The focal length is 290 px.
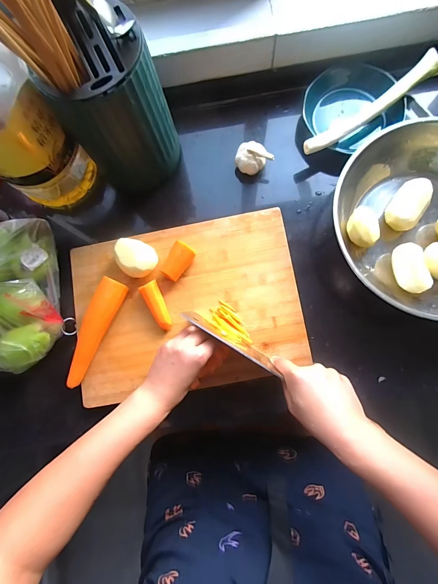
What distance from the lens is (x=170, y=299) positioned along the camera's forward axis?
484mm

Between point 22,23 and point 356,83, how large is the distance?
0.502 meters

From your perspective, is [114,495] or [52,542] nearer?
[52,542]

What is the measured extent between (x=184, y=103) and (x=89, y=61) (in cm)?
21.4

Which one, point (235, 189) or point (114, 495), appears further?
point (114, 495)

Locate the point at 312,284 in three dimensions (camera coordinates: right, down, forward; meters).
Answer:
(0.159, -0.012, 0.501)

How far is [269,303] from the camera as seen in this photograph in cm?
48.1

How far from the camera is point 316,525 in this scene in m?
0.429

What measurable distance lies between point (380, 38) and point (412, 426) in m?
0.638

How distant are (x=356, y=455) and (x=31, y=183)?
59.4cm

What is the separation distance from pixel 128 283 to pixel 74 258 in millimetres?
111

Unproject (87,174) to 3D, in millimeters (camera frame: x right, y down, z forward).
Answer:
(-237, -210, 528)

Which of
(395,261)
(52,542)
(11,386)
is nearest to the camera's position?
(52,542)

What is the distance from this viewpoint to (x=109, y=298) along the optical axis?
45.5cm

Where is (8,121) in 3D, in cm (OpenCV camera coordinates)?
(-26.9, -21.7, 37.6)

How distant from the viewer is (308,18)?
1.591 feet

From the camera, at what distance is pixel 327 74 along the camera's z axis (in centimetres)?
49.9

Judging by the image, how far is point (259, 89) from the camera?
54.7cm

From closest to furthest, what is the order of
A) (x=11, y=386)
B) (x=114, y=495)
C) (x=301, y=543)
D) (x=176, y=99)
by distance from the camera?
(x=301, y=543), (x=176, y=99), (x=11, y=386), (x=114, y=495)

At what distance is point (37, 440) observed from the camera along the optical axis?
62.2 centimetres

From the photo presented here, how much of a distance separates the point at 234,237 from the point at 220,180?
0.124 metres

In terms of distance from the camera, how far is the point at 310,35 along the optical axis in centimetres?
49.2

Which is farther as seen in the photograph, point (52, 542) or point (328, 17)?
point (328, 17)
